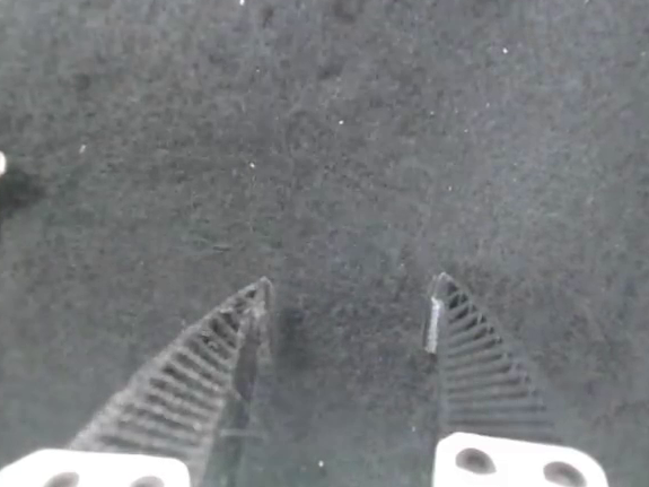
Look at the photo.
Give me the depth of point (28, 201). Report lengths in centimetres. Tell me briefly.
Close to 13.0 cm.
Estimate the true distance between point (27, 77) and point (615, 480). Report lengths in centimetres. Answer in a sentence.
My estimate is 17.8 cm.
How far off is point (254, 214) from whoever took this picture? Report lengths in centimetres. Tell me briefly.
Close to 12.8 cm.
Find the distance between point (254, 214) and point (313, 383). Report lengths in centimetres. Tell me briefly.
Somewhere around 4.5 cm.
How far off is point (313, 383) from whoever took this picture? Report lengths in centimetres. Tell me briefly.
13.1 cm, roughly.
